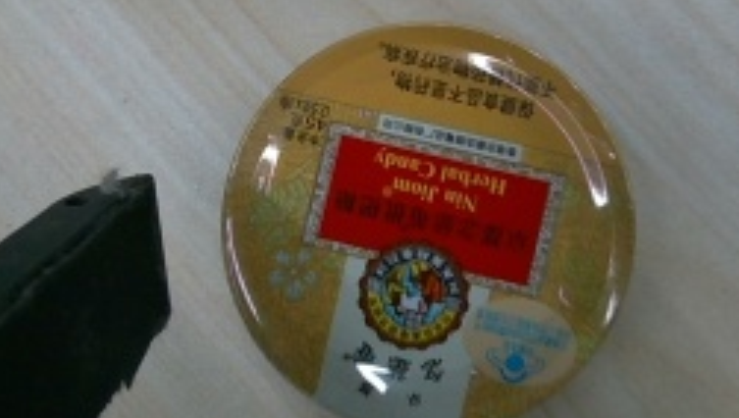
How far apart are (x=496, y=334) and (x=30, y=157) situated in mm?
101

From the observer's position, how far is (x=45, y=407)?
68mm

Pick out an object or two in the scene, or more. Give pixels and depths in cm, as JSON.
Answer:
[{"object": "tin", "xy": [431, 228], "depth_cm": 11.1}]

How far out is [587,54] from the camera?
0.125 metres

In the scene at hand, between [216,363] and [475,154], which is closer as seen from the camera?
[475,154]

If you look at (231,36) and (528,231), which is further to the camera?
(231,36)

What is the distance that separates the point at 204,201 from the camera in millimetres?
134

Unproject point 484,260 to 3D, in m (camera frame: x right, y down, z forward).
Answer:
(0.020, 0.009, 0.111)

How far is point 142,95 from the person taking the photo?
0.134 metres

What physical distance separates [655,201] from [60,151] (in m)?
0.122

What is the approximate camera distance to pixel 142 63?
0.439ft

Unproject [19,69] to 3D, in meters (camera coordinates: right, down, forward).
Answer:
(-0.073, -0.029, 0.136)

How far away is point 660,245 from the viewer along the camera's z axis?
125 millimetres

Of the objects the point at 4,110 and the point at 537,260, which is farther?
the point at 4,110

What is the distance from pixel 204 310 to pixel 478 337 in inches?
2.26

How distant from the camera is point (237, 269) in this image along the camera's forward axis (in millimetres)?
117

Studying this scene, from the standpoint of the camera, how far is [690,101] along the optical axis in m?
0.123
